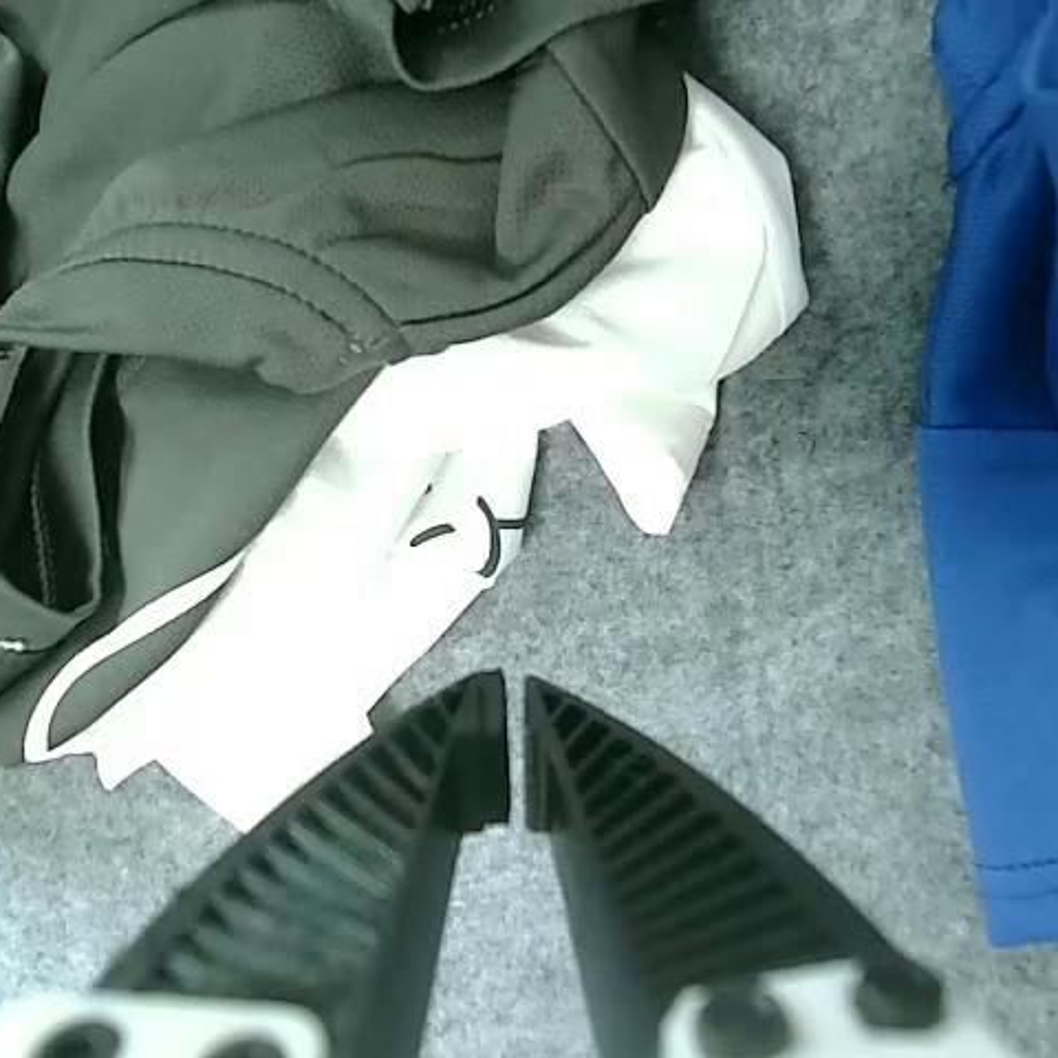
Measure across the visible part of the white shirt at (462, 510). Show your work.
True size ≈ 18.1 cm
Endpoints: (176, 779), (792, 201)
Apparent size = √((792 - 176)² + (779 - 201)²) = 845 px
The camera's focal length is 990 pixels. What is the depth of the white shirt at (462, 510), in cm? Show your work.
Depth = focal length · true size / apparent size = 990 · 18.1 / 845 = 21.2 cm
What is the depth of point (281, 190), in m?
0.168
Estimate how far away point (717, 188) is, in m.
0.179
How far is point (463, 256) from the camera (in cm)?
17.0
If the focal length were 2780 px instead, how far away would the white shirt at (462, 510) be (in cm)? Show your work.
Depth = focal length · true size / apparent size = 2780 · 18.1 / 845 = 59.5 cm
